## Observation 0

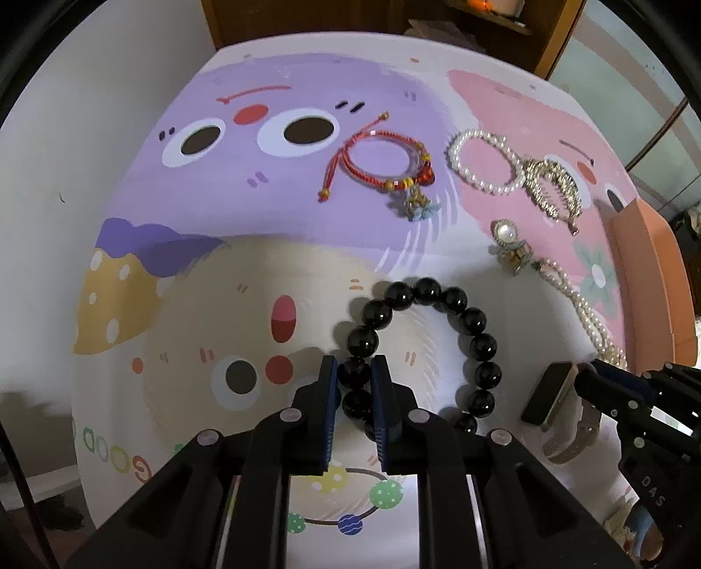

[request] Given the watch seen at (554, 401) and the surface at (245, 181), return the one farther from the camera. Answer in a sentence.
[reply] Depth comparison of the watch seen at (554, 401) and the surface at (245, 181): the farther is the surface at (245, 181).
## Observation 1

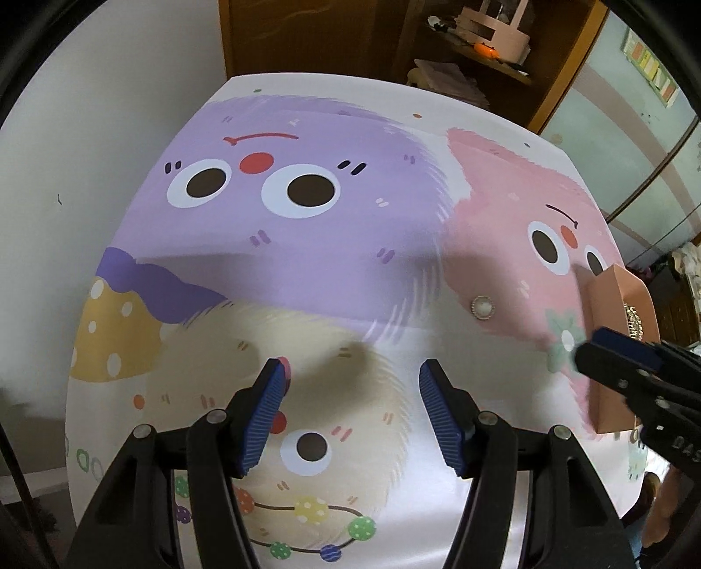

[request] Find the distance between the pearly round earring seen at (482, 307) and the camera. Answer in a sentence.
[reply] Looking through the camera, the pearly round earring seen at (482, 307) is about 18.9 cm away.
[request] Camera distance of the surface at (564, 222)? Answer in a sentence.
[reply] The camera sees the surface at (564, 222) at a depth of 25.8 cm.
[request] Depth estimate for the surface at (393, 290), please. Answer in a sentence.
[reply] Along the camera's viewing axis, the surface at (393, 290) is 18.6 cm out.
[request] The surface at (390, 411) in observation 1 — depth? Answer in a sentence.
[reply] Seen from the camera, the surface at (390, 411) in observation 1 lies at a depth of 15.3 cm.
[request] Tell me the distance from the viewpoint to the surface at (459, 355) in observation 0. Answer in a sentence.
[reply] The distance from the camera to the surface at (459, 355) in observation 0 is 13.6 cm.
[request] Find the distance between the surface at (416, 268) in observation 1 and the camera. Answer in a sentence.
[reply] The estimated depth of the surface at (416, 268) in observation 1 from the camera is 19.5 cm.
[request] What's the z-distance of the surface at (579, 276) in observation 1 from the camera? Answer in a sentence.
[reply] The surface at (579, 276) in observation 1 sits 22.5 cm from the camera.
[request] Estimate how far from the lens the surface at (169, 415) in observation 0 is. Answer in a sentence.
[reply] The surface at (169, 415) in observation 0 is at a depth of 12.2 cm.
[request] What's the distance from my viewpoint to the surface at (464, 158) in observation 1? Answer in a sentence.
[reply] In camera coordinates, the surface at (464, 158) in observation 1 has a depth of 26.7 cm.
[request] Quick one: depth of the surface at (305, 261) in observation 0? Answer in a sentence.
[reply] Looking through the camera, the surface at (305, 261) in observation 0 is about 15.0 cm away.
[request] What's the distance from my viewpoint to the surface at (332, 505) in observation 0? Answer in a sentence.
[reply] Judging by eye, the surface at (332, 505) in observation 0 is 11.1 cm from the camera.
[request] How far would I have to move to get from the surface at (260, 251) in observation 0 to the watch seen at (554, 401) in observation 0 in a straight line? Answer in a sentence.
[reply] The real-world distance between the surface at (260, 251) in observation 0 and the watch seen at (554, 401) in observation 0 is approximately 18.7 cm.
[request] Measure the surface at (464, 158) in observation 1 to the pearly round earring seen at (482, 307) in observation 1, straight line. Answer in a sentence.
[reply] As the crow flies, the surface at (464, 158) in observation 1 to the pearly round earring seen at (482, 307) in observation 1 is 19.2 cm.
